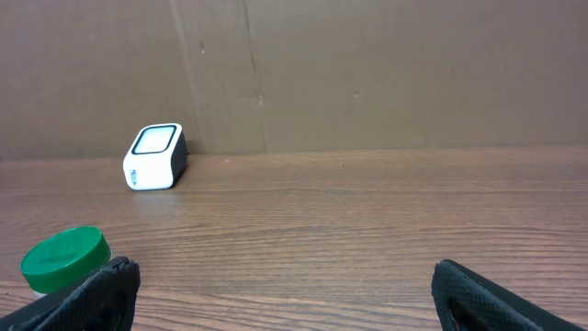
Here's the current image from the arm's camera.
> How far do I shift left or right to line up with the green-lidded jar at (62, 259)?
0.208 m left
